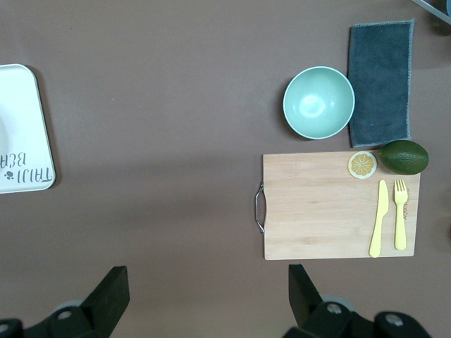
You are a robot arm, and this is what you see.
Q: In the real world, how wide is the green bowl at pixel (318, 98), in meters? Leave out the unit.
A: 0.134
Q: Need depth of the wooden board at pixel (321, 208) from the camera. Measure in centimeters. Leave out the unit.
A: 58.5
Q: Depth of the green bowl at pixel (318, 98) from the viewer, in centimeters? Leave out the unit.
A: 54.5
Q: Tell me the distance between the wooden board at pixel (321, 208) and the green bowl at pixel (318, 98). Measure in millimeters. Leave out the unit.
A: 229
